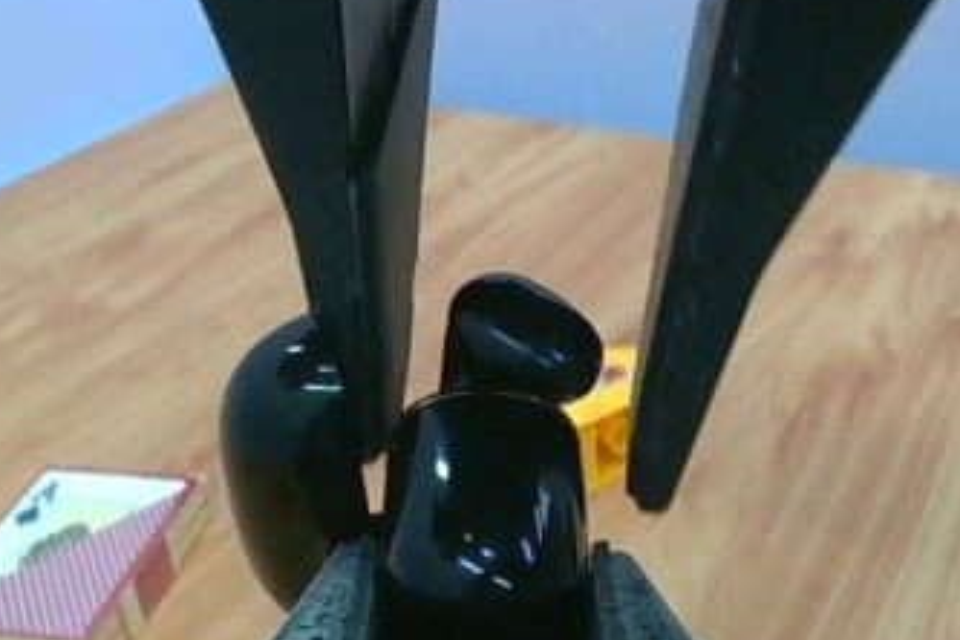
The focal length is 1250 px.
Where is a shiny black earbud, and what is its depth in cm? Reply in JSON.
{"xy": [292, 468], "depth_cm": 14.1}
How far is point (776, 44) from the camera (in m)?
0.113
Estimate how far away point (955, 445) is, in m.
0.479
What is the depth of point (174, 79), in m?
0.904
